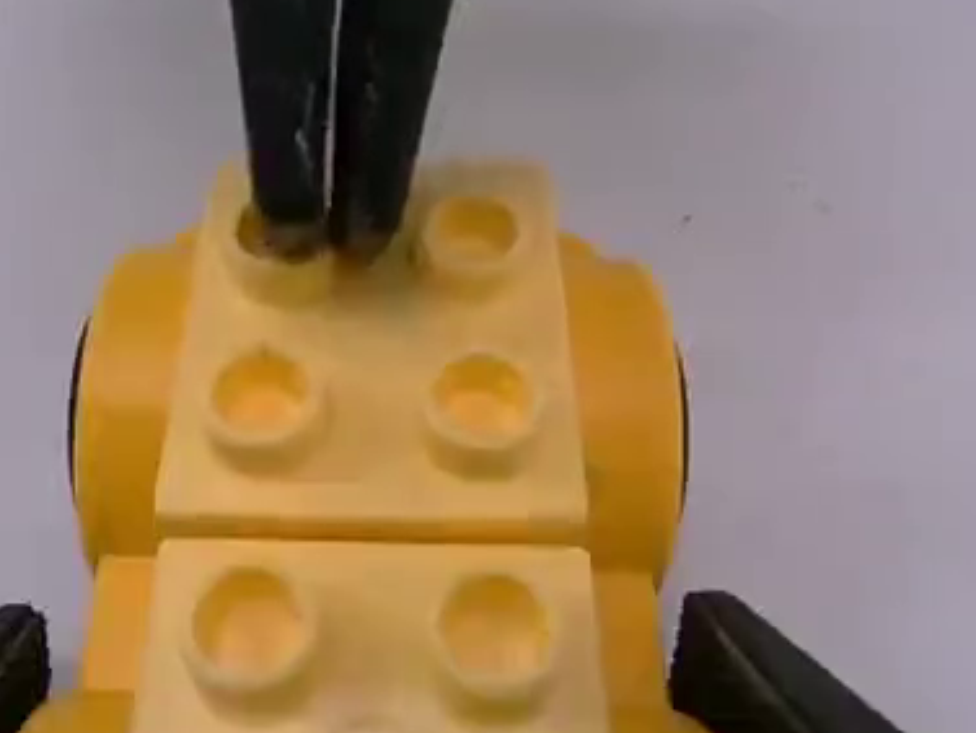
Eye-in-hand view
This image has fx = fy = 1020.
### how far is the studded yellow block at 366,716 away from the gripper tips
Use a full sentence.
From the end effector fingertips to the studded yellow block at 366,716 it is 3 centimetres.

